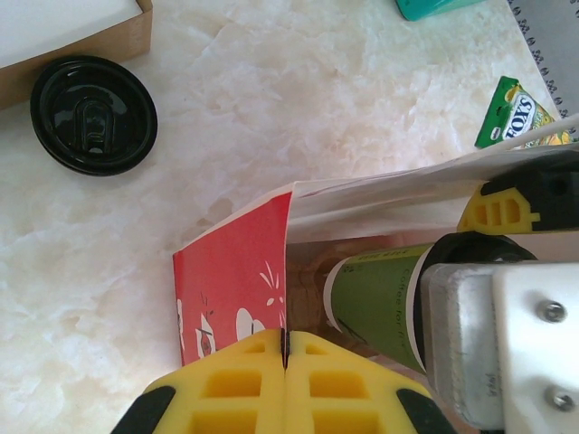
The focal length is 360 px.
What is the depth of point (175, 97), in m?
0.337
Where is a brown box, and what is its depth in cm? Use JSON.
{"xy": [82, 41], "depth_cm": 26.0}
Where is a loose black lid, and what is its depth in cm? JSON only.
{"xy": [93, 114], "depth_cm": 28.5}
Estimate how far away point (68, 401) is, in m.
0.274
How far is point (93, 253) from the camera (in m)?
0.294
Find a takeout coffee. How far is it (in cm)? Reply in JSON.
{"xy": [380, 303], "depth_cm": 19.4}
